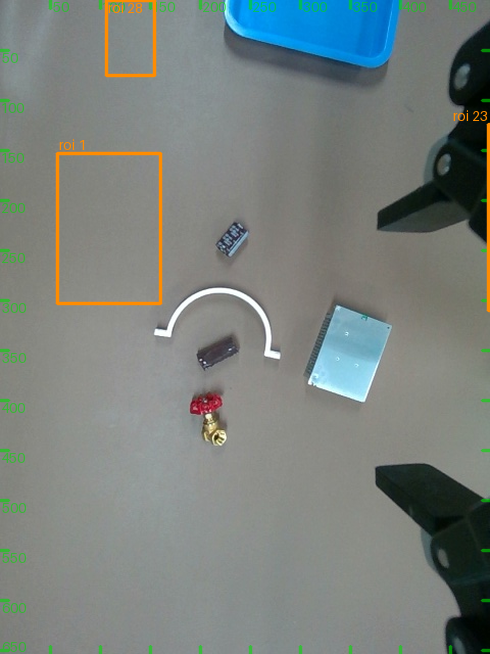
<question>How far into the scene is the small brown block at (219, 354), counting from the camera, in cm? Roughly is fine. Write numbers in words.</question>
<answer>sixty-one centimetres</answer>
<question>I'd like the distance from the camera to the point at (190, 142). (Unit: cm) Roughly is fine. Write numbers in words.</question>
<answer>sixty-one centimetres</answer>
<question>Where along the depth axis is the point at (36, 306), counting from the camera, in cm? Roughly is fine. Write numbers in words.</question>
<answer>sixty centimetres</answer>
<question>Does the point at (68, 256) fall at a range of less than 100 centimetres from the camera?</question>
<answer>yes</answer>
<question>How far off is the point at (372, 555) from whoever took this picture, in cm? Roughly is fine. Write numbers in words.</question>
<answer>sixty-nine centimetres</answer>
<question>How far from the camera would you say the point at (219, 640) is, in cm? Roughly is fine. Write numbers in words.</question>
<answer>sixty-six centimetres</answer>
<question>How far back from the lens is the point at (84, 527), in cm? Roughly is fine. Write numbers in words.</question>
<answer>sixty-three centimetres</answer>
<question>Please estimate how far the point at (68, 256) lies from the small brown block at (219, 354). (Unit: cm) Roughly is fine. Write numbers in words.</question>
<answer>twenty-seven centimetres</answer>
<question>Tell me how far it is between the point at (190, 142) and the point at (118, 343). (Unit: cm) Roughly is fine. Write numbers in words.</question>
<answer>thirty-three centimetres</answer>
